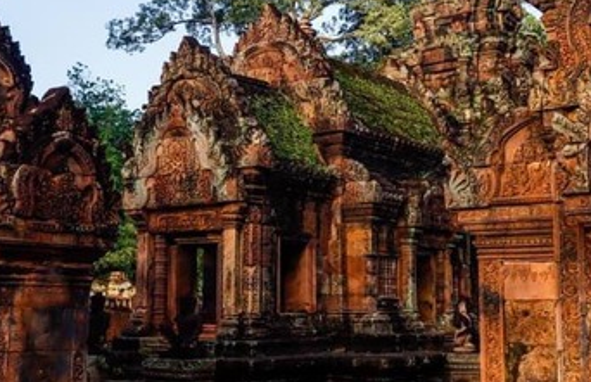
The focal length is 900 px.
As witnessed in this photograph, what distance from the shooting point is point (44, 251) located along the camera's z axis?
639 centimetres

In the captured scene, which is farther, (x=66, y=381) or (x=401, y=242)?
(x=401, y=242)

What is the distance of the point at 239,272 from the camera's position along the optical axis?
44.2 feet

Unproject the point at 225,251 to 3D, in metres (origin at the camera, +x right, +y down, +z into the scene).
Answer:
(-1.07, 0.92, 13.64)

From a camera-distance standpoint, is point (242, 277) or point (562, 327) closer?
point (562, 327)

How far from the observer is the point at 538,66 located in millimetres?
7259

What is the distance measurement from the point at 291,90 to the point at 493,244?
9.10 m

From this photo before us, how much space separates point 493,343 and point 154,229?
843 cm

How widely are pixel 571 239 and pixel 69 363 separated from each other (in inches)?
154

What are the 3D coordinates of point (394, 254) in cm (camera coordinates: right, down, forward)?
(170, 110, 1549)

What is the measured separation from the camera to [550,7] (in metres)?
7.55

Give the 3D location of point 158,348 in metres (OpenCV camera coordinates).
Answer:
(-2.14, 2.45, 13.92)

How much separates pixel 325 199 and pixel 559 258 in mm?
8317

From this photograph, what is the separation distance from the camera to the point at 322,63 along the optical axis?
51.7 feet

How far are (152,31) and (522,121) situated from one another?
3092 centimetres

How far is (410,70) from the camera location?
780 inches

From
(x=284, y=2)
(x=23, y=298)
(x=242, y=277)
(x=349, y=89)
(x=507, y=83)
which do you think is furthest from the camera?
(x=284, y=2)

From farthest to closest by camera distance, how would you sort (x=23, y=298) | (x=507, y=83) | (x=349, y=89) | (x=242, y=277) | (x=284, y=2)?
(x=284, y=2) > (x=349, y=89) > (x=242, y=277) > (x=507, y=83) > (x=23, y=298)

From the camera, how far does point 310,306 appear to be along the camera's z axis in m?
14.8

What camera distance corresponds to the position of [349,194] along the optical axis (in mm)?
15004

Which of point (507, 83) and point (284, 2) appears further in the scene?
point (284, 2)

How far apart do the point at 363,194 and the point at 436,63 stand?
261 inches

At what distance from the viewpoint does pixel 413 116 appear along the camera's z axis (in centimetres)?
1796
